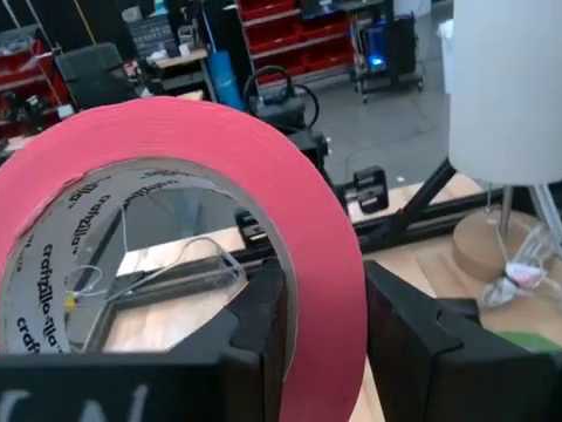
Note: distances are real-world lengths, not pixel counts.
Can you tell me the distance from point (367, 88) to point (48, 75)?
3406mm

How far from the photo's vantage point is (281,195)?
0.097 meters

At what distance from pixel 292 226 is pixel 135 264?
2.567 feet

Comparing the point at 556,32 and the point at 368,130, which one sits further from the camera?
the point at 368,130

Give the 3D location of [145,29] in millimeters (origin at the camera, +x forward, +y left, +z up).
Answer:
(4378, 1550, 2077)

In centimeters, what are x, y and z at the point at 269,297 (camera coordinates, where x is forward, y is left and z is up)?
(8.0, 0.2, -1.8)

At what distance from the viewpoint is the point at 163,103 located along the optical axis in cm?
10.2

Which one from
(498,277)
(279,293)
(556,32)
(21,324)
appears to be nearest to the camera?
(279,293)

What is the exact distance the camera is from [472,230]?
0.592m

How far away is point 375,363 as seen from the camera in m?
0.088

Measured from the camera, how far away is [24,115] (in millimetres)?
2291

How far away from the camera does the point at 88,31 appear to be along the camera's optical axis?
4.356 m

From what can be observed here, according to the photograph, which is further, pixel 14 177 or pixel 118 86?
pixel 118 86

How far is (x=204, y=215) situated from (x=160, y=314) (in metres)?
2.094

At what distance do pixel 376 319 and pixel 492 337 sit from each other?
27mm

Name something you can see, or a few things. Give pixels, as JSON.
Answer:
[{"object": "red tape roll", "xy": [148, 247]}]

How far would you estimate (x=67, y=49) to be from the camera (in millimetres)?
4431

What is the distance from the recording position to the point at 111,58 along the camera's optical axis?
3.212 m
